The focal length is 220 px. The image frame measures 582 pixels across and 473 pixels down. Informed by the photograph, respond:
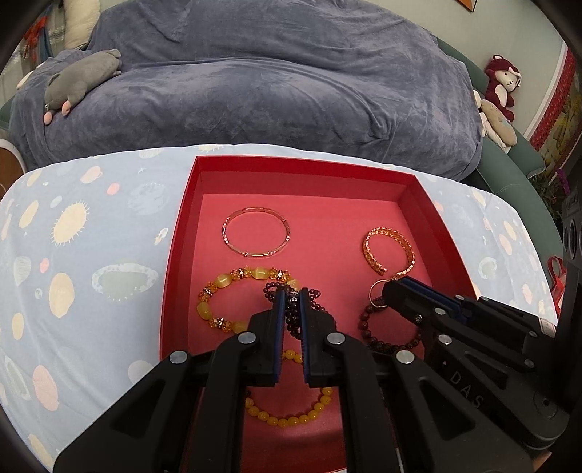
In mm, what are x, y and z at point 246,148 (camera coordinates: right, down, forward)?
(-59, -115, 276)

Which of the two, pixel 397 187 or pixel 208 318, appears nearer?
pixel 208 318

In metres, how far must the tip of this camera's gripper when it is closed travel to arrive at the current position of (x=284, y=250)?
0.073

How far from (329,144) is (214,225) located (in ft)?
2.060

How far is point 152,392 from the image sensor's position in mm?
49

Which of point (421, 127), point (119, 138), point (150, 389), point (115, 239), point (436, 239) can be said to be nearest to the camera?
point (150, 389)

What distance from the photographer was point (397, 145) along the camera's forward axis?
0.714 m

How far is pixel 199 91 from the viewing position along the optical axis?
0.529 meters

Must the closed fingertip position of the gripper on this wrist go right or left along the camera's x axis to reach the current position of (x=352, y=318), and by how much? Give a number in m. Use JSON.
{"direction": "right", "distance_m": 0.051}

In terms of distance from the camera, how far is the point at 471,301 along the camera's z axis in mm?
107

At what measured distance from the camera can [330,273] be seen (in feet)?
0.636

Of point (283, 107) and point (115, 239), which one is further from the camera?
point (283, 107)

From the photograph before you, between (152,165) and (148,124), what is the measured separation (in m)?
0.472

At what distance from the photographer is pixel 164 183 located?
223mm

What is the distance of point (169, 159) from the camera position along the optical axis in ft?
0.812

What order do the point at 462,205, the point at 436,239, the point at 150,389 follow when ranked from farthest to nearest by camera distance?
the point at 462,205
the point at 436,239
the point at 150,389

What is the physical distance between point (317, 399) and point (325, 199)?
19.6 cm

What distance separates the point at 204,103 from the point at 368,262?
0.627 metres

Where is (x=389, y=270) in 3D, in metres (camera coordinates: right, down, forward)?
(0.097, 0.033, 0.205)

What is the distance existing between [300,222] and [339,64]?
0.968m

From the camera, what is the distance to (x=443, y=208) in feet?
0.948

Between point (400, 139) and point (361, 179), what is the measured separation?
0.638 m

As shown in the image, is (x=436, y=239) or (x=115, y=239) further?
(x=436, y=239)

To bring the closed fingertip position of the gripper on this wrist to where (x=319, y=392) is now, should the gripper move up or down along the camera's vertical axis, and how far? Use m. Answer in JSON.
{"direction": "down", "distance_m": 0.078}

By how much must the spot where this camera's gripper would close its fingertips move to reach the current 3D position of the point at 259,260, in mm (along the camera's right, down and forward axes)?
(-27, -14, 59)

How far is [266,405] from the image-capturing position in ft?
0.401

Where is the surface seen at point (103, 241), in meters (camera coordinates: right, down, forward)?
(-0.191, 0.005, 0.167)
